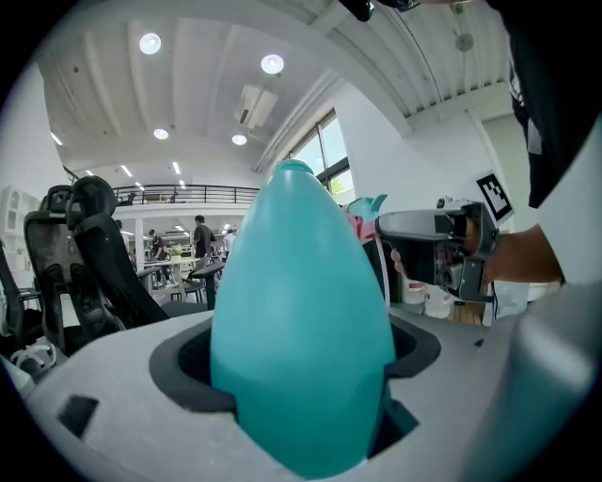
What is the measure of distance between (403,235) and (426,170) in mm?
2463

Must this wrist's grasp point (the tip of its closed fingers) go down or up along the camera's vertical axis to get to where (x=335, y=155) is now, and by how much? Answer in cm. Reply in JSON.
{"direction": "up", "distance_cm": 226.9}

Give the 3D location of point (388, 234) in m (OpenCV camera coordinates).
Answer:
(0.095, -0.007, 0.142)

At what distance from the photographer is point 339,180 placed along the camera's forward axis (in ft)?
11.118

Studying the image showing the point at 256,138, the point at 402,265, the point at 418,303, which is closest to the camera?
the point at 402,265

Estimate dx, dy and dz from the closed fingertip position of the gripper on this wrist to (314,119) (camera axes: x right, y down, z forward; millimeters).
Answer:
(371, -3637, 3298)

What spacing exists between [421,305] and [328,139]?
4.204 metres

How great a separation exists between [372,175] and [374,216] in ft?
8.904

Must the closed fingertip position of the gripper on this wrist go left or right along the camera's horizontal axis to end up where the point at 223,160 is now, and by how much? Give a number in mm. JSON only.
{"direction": "left", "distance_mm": 3208}

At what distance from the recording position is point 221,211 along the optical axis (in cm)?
508.1

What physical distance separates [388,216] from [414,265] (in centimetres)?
9.9

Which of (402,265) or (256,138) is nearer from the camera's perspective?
(402,265)

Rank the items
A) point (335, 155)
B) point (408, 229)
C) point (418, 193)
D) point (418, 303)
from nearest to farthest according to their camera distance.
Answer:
1. point (408, 229)
2. point (418, 303)
3. point (418, 193)
4. point (335, 155)

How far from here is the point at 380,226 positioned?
148 mm

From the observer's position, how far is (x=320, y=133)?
3547 mm

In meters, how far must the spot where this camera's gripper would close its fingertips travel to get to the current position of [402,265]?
0.156

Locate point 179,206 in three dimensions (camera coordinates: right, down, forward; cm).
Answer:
(-440.1, -124.4, 411.3)

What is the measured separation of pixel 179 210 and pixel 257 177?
3523mm

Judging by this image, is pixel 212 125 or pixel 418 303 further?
pixel 212 125

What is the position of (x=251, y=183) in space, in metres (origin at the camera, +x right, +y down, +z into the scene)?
(-2.232, -2.594, 5.894)

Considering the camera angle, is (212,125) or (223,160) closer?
(212,125)

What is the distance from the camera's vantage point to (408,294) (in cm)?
137.7

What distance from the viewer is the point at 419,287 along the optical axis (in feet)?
4.229

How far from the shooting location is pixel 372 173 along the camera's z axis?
7.575 feet

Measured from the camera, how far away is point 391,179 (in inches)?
80.01

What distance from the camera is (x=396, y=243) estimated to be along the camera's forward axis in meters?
0.176

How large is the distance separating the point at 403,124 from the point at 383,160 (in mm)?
703
